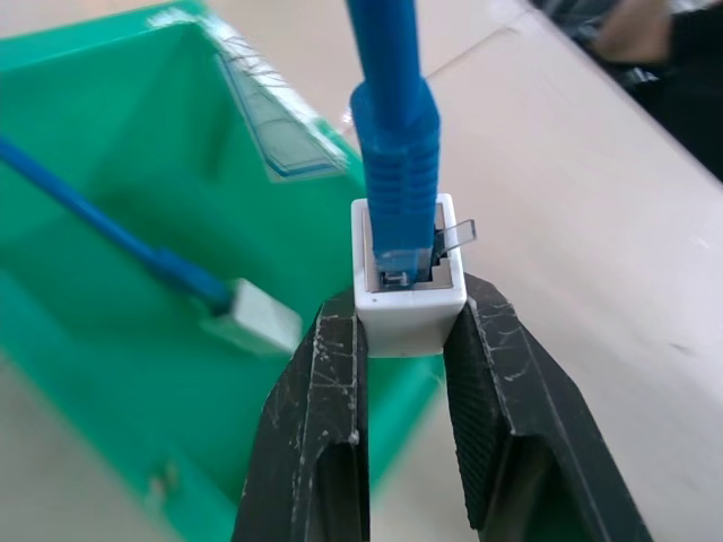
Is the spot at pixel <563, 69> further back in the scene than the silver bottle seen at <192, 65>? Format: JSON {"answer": null}
Locate any white coupler and estimate the distance from the camera (centimetres). Format: JSON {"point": [409, 282], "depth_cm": 7.9}
